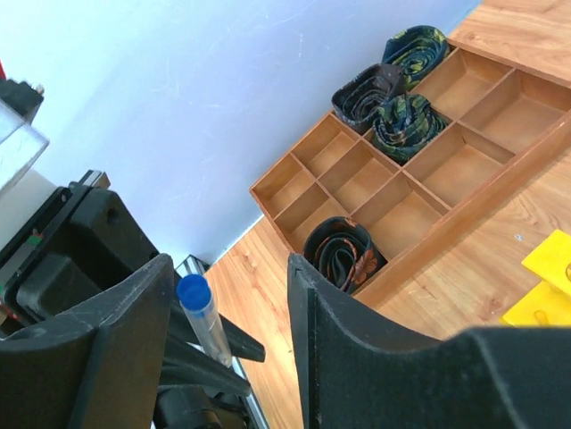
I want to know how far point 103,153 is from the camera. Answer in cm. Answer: 50.9 cm
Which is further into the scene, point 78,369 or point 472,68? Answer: point 472,68
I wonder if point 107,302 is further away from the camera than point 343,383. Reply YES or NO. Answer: YES
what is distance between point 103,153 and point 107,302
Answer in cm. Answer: 48.1 cm
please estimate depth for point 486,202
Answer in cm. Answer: 43.4 cm
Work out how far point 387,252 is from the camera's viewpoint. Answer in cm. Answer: 48.9 cm
